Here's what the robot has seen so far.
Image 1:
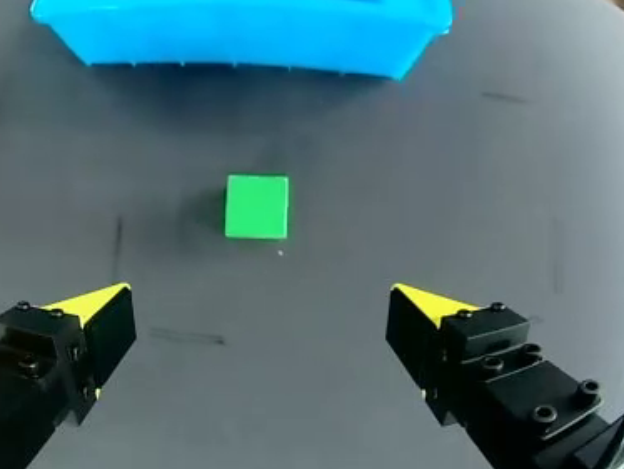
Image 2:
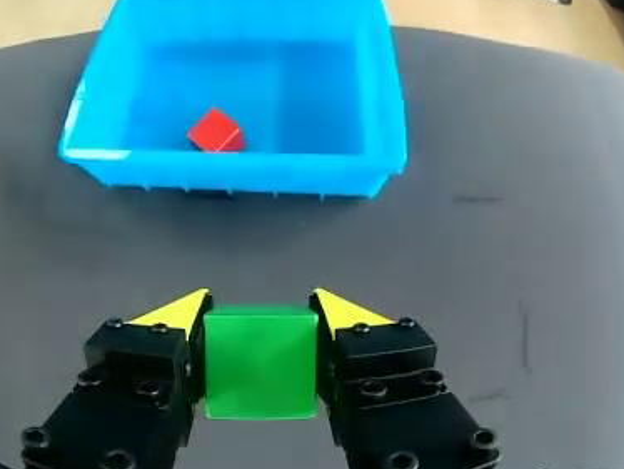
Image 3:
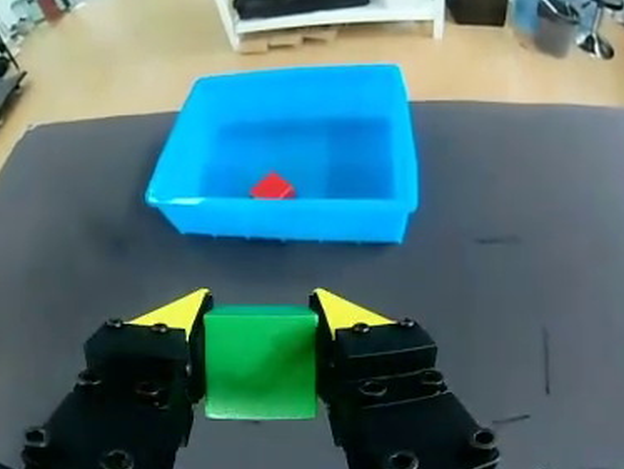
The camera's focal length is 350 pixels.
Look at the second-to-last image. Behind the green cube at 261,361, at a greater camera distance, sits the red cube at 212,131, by 141 millimetres.
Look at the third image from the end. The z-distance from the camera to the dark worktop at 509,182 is 217 millimetres.
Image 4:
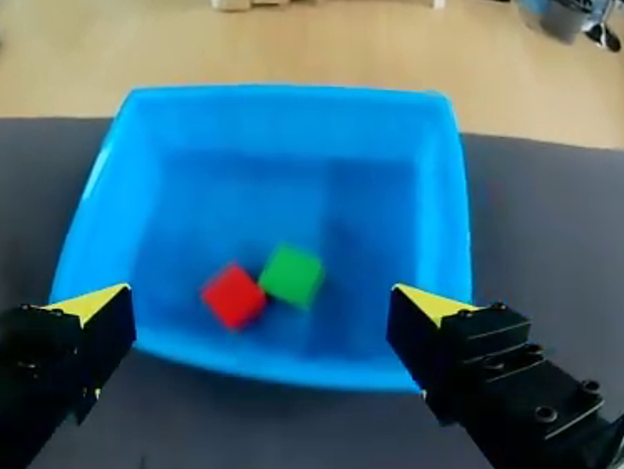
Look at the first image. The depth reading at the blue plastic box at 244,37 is 165 millimetres.
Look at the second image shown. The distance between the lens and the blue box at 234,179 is 232 millimetres.
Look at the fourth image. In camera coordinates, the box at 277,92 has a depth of 206 millimetres.
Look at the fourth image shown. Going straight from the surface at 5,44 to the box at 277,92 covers 2936 millimetres.
